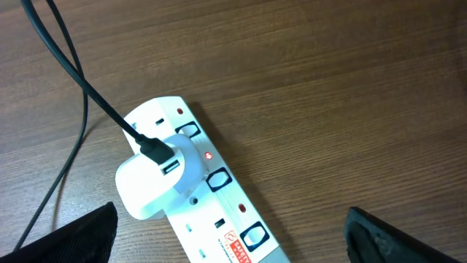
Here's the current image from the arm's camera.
How far away from the fingertips is the white plug adapter at x=156, y=186 (centimetres)?
9.7

